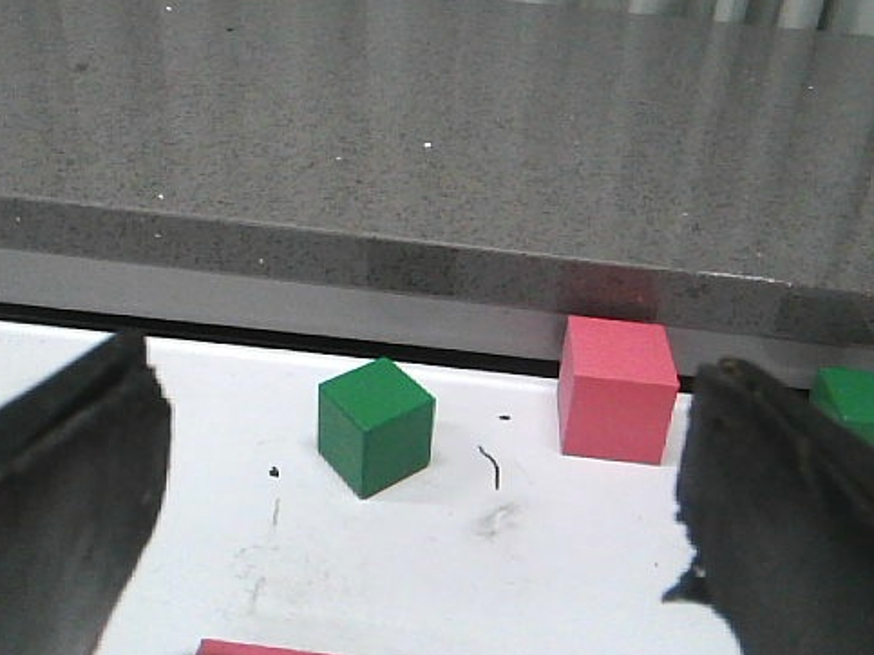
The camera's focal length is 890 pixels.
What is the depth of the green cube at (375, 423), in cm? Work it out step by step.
Physical span ≈ 7.2 cm
Opposite edges: (321, 451), (431, 396)
Span in pixels = √((431 − 321)² + (451 − 396)²) = 123 px
Distance = focal length × physical span ÷ span in pixels = 890 × 7.2 ÷ 123 = 52.1 cm
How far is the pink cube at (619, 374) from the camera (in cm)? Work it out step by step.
Physical span ≈ 8.2 cm
Opposite edges: (610, 459), (625, 322)
Span in pixels = √((625 − 610)² + (459 − 322)²) = 138 px
Distance = focal length × physical span ÷ span in pixels = 890 × 8.2 ÷ 138 = 52.9 cm
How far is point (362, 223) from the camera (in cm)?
57.1
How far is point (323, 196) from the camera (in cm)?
59.9
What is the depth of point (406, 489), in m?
0.499
